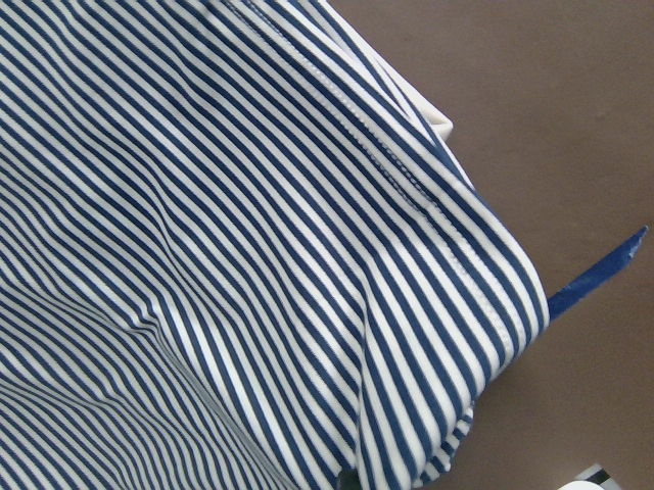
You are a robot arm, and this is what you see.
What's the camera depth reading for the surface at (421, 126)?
It's about 0.200 m away.
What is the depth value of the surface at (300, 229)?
Depth: 0.206 m.
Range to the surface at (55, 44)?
Roughly 0.230 m from the viewpoint.
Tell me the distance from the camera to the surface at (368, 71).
Around 0.202 m.
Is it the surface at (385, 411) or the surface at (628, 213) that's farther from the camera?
The surface at (628, 213) is deeper.
